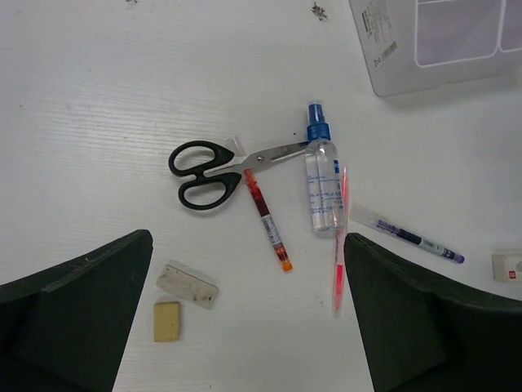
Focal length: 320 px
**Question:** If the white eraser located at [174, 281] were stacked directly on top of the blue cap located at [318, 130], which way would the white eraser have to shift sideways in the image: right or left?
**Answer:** right

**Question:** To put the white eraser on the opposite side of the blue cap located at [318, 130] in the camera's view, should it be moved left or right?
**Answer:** right

